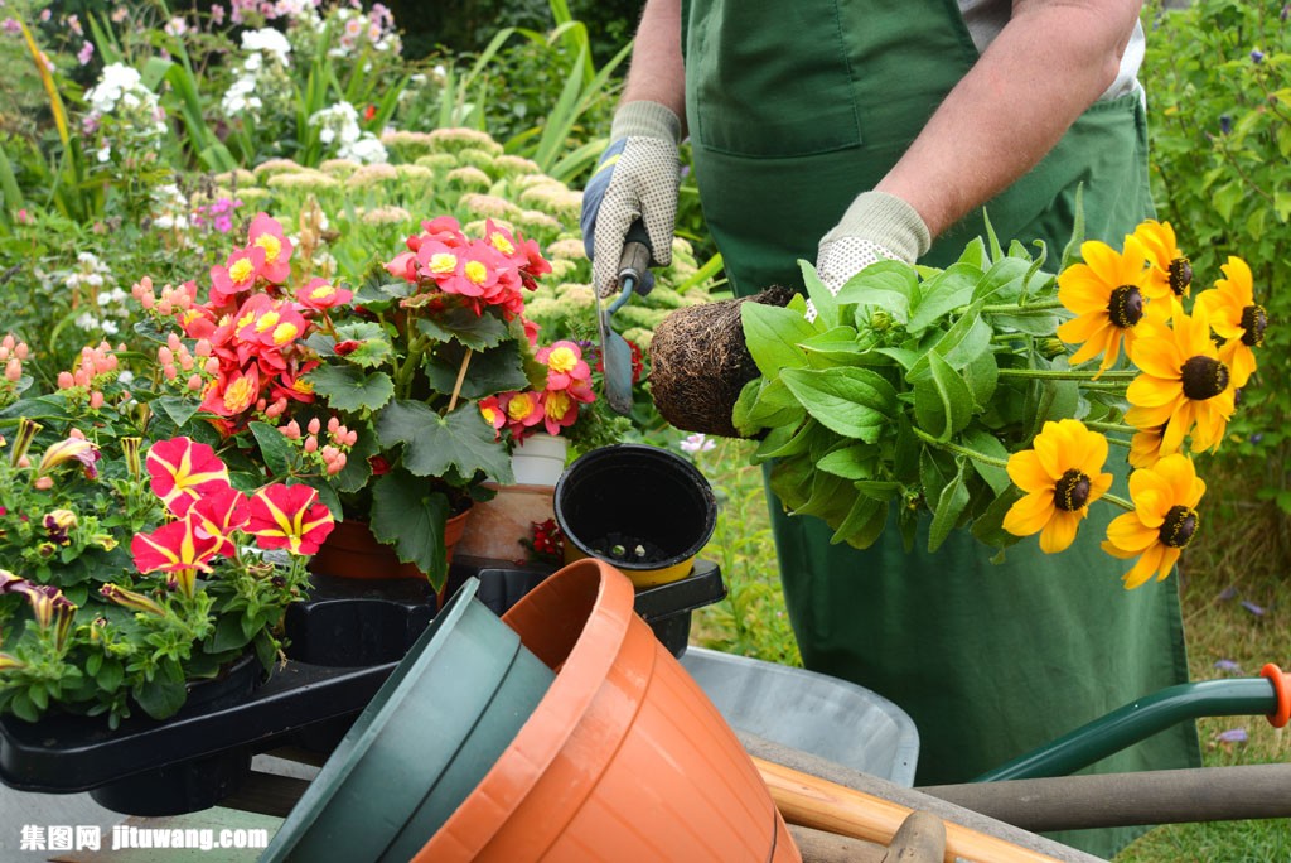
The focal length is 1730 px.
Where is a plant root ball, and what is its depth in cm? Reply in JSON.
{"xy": [704, 363], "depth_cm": 130.1}
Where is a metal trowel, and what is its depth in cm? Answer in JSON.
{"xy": [612, 305], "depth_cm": 146.6}
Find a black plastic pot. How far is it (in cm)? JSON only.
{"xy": [636, 510], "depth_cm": 145.0}
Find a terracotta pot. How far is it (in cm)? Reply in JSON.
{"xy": [372, 553], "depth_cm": 134.4}
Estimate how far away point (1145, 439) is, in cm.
109.1
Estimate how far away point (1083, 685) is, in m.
1.661
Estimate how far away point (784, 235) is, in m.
1.607
